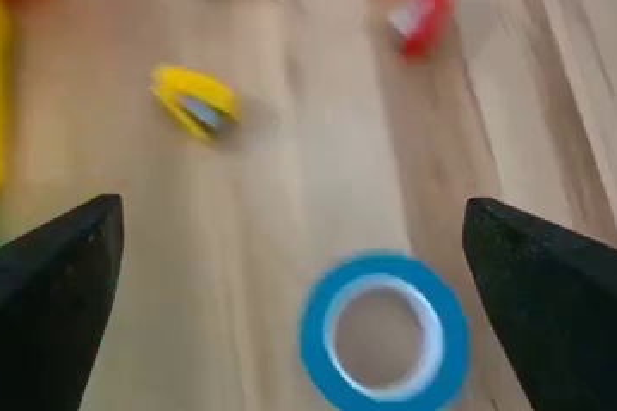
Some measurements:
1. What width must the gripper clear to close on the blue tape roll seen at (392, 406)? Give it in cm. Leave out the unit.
6.1
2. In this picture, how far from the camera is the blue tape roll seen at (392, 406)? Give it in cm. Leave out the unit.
19.7
